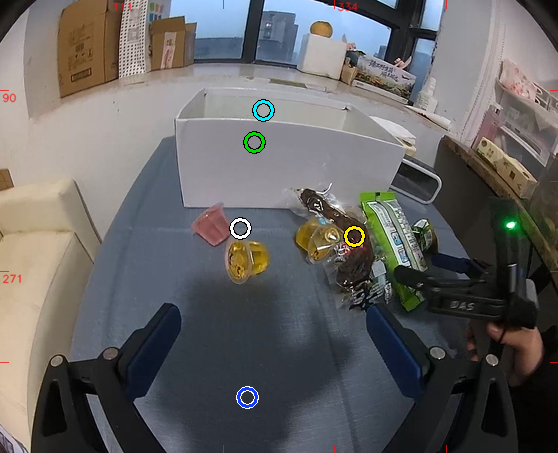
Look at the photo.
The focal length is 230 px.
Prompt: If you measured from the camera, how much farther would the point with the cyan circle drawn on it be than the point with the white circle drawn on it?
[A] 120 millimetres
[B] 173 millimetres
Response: [A] 120 millimetres

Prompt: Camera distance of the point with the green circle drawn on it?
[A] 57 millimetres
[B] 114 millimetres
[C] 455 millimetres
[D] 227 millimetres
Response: [D] 227 millimetres

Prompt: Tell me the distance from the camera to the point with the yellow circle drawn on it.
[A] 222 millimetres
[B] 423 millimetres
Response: [A] 222 millimetres

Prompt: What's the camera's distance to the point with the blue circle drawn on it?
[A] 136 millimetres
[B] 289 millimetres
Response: [A] 136 millimetres

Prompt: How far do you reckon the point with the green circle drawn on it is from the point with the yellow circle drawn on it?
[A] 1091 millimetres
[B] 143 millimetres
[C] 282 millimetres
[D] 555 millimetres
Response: [B] 143 millimetres

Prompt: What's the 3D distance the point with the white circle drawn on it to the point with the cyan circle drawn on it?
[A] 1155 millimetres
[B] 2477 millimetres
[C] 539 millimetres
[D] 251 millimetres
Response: [D] 251 millimetres

